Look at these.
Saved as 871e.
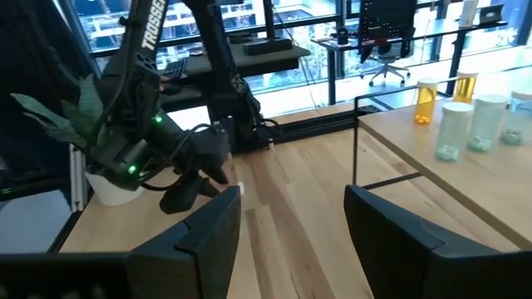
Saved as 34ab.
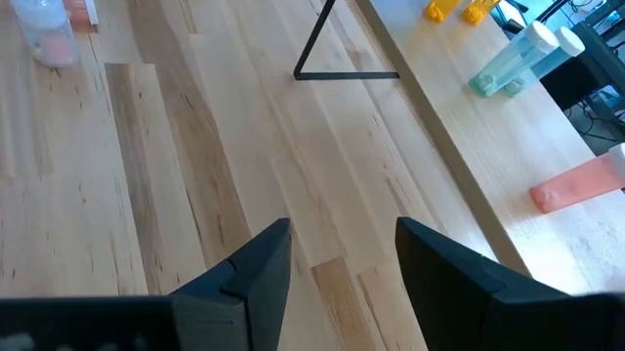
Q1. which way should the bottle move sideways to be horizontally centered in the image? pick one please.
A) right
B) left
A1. B) left

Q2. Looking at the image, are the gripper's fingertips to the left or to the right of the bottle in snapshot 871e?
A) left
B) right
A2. A) left

